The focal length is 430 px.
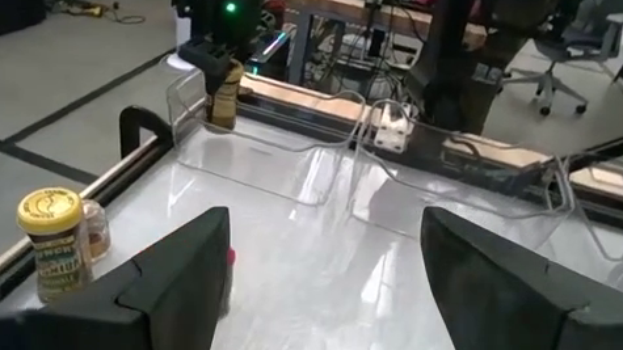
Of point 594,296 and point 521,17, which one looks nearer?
point 594,296

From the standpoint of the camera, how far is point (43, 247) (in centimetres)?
34.4

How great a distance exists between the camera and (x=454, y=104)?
0.624 metres

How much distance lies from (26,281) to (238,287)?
0.207 metres

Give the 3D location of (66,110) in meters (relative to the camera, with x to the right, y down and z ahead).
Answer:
(-1.340, -0.351, 2.233)

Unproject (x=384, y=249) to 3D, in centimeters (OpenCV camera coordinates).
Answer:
(8.9, 9.1, 53.1)

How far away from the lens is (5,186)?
1.699m

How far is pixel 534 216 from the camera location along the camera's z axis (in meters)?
0.633

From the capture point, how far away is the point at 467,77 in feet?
2.018

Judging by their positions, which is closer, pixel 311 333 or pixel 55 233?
pixel 55 233

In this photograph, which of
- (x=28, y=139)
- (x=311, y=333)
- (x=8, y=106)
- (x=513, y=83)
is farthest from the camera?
(x=513, y=83)

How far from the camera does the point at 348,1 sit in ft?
5.332

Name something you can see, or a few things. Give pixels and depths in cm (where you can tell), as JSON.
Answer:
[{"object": "yellow-lidded jar", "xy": [53, 236], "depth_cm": 34.1}, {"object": "small jar", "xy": [95, 227]}]

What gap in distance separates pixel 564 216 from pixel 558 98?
3430mm

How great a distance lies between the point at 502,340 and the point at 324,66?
2.553 m

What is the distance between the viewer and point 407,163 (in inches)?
27.01

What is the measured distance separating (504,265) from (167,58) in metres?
3.247

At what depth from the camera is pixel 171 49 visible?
315.8cm
